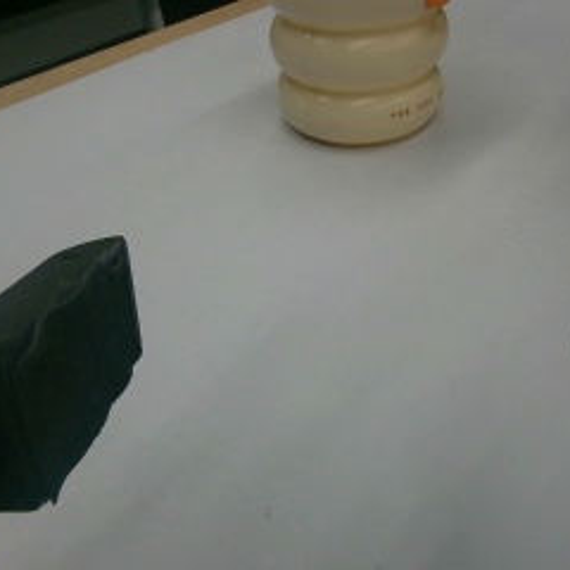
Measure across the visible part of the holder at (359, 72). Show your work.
Physical size ≈ 9.3 cm
Opposite edges: (281, 72), (440, 72)
Size in the image = 440 - 281 = 159 px
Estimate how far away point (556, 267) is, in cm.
22.8
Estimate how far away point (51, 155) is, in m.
0.33
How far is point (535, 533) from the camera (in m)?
0.15
